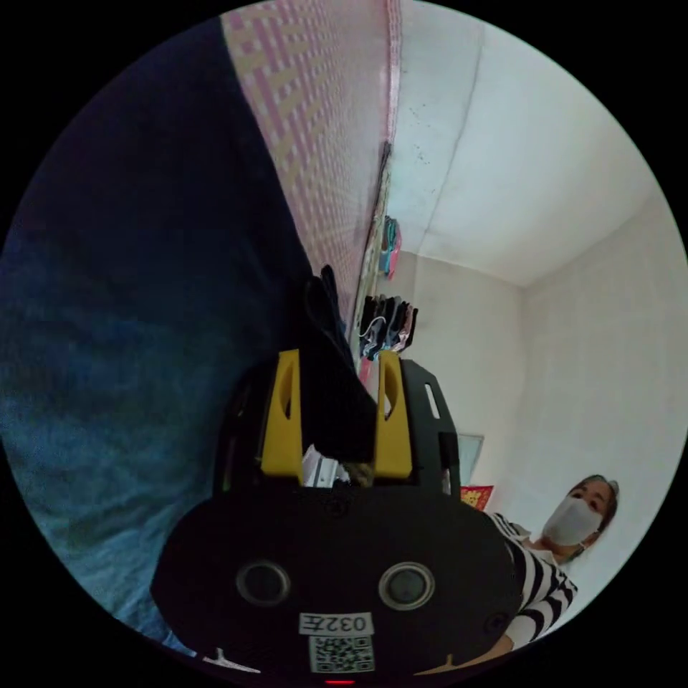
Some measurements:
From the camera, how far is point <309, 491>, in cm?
4.9 centimetres
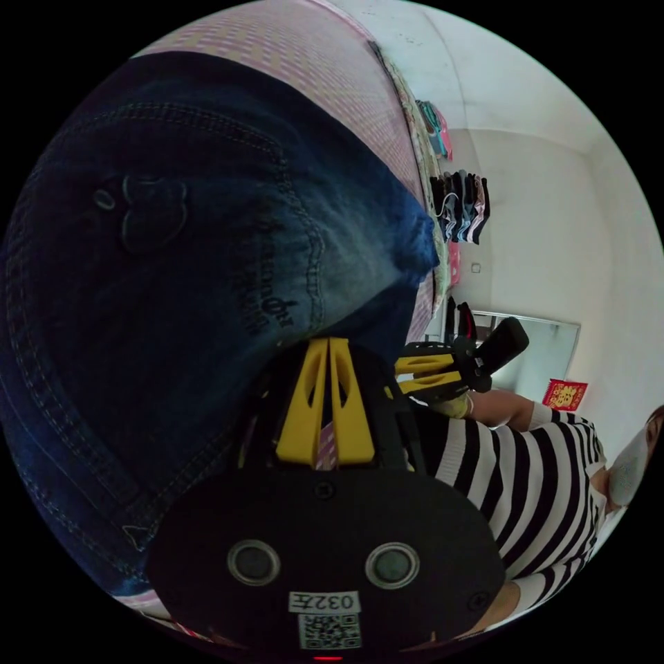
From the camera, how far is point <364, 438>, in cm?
6.7 centimetres
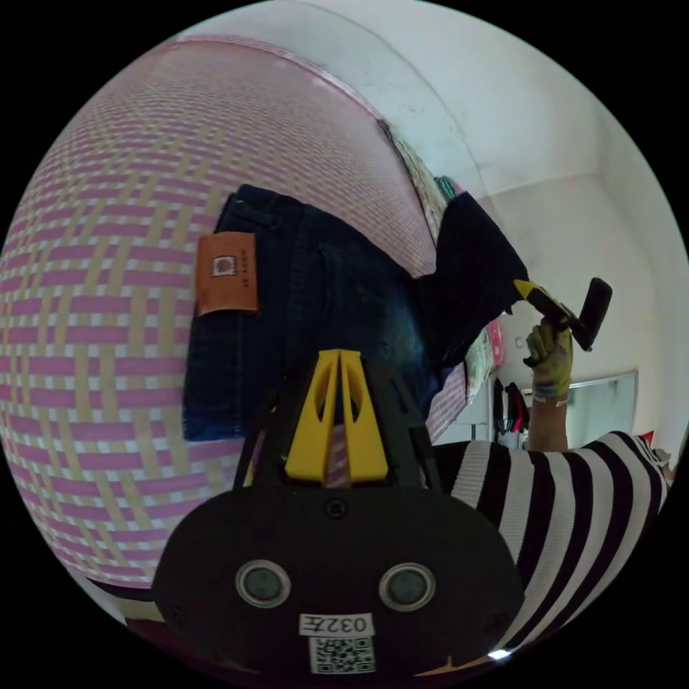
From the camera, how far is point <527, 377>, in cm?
141.2 centimetres
